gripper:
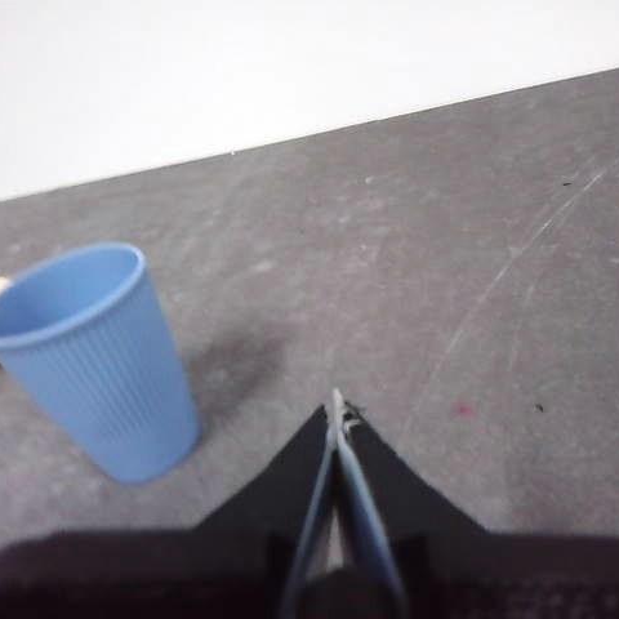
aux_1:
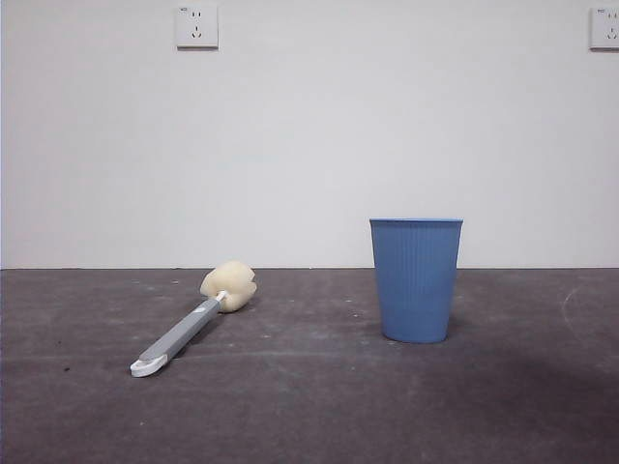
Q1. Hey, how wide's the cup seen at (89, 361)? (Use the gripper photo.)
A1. 70 millimetres

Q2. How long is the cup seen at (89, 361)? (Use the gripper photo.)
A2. 126 millimetres

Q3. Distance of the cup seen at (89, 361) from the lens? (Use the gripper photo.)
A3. 258 millimetres

